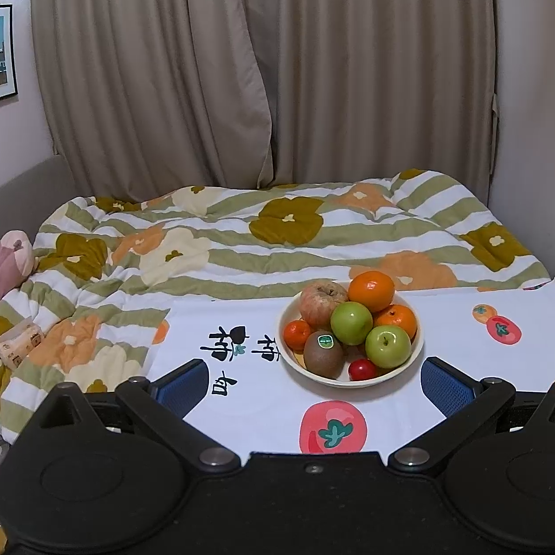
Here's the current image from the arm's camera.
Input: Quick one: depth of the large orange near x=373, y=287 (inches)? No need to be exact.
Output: around 16 in
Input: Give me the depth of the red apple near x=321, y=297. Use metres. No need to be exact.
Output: around 0.43 m
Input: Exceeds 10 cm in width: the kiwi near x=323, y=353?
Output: no
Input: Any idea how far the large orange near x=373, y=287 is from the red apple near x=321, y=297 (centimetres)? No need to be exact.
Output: around 7 cm
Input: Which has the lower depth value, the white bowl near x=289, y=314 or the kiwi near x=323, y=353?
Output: the kiwi
